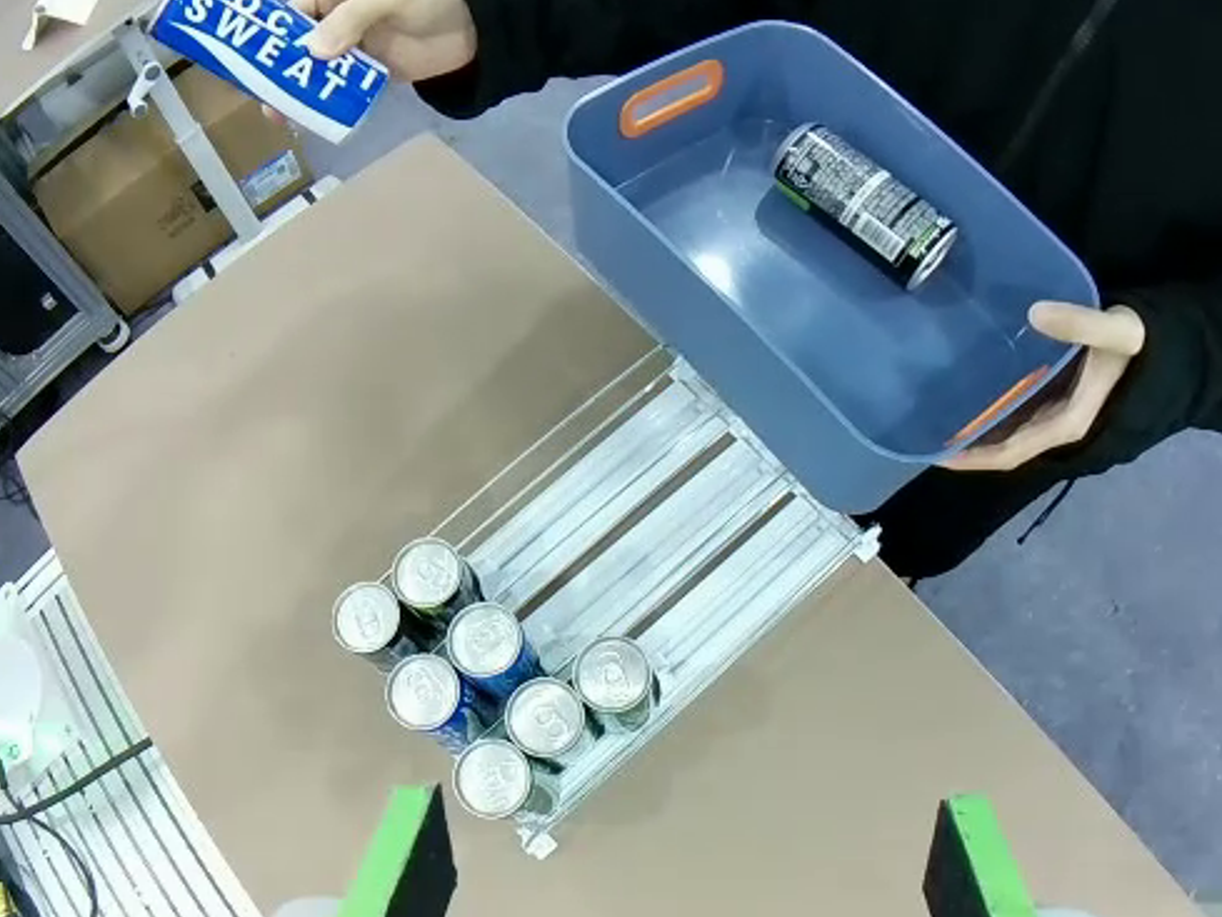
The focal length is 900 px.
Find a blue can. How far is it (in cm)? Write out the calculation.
Position in the image: (491, 650)
Endpoints: (460, 674), (521, 626)
Size in pixels = √((521 − 460)² + (674 − 626)²) = 78 px
Real size ≈ 5.2 cm
Distance from the camera = focal length × real size ÷ size in pixels = 900 × 5.2 ÷ 78 = 60.0 cm
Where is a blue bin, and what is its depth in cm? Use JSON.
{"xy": [863, 378], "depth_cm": 53.3}
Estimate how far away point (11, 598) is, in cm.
88.1
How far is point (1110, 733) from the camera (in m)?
1.627
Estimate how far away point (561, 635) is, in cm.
72.9
